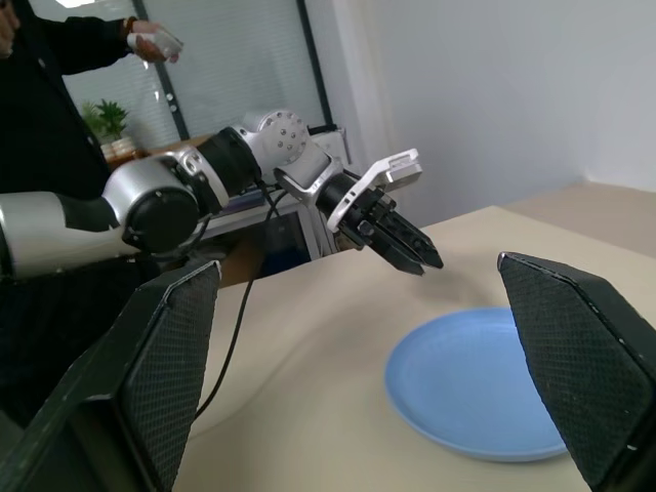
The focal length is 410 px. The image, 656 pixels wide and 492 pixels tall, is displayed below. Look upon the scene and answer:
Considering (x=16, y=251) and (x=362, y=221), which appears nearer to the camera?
(x=16, y=251)

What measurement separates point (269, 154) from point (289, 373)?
0.788 ft

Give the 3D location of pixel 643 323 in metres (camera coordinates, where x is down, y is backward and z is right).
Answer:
(0.013, -0.064, 0.051)

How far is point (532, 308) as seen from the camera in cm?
8.7

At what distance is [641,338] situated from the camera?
0.06 meters

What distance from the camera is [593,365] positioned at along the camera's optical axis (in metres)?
0.07

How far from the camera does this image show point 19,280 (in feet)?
1.06

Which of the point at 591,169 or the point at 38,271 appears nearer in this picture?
the point at 38,271

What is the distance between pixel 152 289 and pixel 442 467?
29.4cm

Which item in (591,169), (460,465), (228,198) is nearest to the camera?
(460,465)

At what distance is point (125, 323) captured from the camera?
67mm

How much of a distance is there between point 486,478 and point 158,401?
0.29m

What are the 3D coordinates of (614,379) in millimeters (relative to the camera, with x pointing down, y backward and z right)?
(22, -63, 46)

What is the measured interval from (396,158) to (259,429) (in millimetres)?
296

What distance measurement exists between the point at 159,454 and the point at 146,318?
0.02 meters

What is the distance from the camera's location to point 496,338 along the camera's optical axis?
0.40m

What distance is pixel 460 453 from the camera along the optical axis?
294mm

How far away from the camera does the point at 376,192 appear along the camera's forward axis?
0.43m

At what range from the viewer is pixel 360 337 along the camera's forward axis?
18.78 inches

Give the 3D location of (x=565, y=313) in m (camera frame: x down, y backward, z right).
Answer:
(0.013, -0.075, 0.046)

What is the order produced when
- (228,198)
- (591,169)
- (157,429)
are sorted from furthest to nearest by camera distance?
1. (591,169)
2. (228,198)
3. (157,429)

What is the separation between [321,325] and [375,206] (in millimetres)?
178

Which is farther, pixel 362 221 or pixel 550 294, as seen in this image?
pixel 362 221
